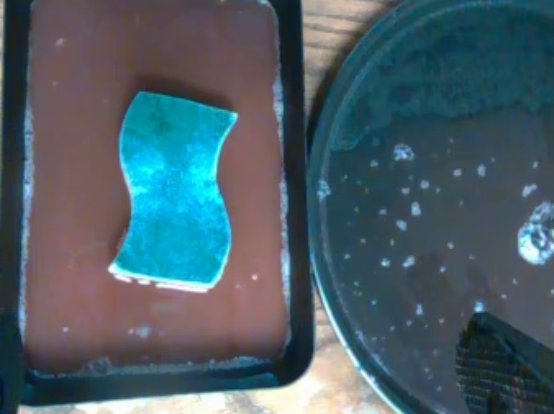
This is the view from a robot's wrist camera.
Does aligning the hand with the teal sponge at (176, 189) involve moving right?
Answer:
No
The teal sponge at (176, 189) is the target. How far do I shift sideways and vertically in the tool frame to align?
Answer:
4.2 cm left / 9.8 cm down
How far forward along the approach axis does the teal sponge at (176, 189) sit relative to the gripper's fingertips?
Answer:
22.2 cm
